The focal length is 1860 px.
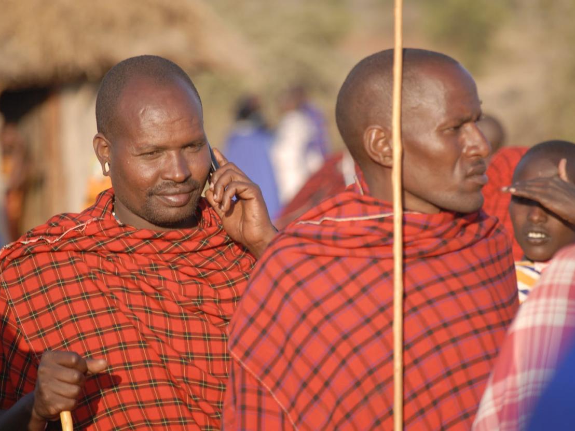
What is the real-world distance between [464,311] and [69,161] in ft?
54.8

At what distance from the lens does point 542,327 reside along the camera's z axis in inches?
175

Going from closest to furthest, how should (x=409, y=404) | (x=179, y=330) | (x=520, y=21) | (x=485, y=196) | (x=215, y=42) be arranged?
(x=409, y=404)
(x=179, y=330)
(x=485, y=196)
(x=215, y=42)
(x=520, y=21)

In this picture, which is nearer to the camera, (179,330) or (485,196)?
(179,330)

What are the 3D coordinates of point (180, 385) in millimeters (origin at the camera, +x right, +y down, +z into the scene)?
(-389, 617, 6748)

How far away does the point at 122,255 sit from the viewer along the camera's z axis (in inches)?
278

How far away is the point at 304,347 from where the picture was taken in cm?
590

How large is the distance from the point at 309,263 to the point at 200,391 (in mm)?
927

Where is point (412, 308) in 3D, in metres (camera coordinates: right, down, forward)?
(0.40, 0.30, 5.95)

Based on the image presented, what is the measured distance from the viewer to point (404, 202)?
6276 millimetres

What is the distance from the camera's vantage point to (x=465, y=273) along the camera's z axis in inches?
245

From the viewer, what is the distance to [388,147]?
6205mm

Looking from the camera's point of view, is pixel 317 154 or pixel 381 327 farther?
pixel 317 154

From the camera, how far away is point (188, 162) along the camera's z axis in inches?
274

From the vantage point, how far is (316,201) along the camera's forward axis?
13931 millimetres

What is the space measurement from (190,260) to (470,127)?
1459 mm

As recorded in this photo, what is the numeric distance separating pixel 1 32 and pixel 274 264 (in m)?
13.5

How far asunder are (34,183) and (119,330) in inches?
648

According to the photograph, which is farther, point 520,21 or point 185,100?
point 520,21

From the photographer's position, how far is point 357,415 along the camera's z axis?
18.9ft

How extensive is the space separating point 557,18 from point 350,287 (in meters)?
20.9

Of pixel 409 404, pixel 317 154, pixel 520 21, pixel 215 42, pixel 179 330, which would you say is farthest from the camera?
pixel 520 21

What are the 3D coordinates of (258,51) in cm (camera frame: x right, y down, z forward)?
(-78, -439, 4984)
